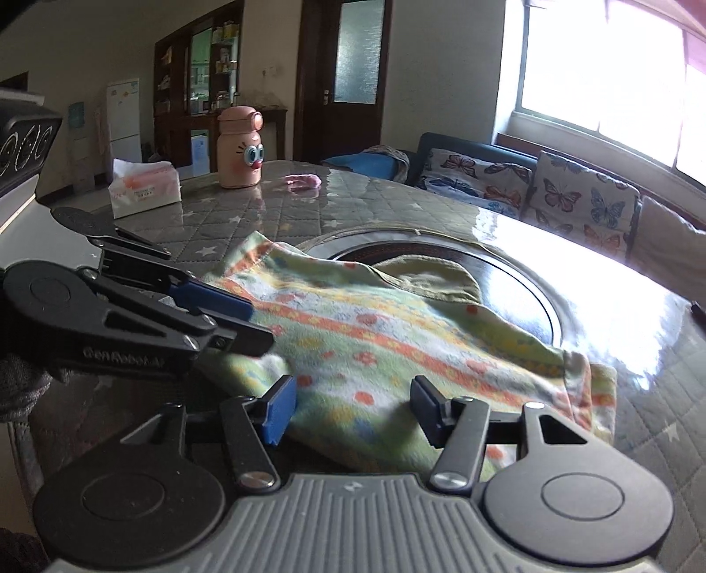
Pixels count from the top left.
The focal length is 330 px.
Q1. In terms of depth, which comes first from the camera: the point at (273, 301) or the point at (551, 202)?
Options: the point at (551, 202) | the point at (273, 301)
A1. the point at (273, 301)

Q2. Depth estimate for the point at (520, 228), please.
Options: 48.6 cm | 163.6 cm | 72.8 cm | 109.1 cm
A2. 48.6 cm

Q3. Any idea how far the point at (467, 93) is from the point at (551, 202)?
Options: 21.3 cm | 53.9 cm | 33.9 cm | 85.9 cm
A3. 85.9 cm

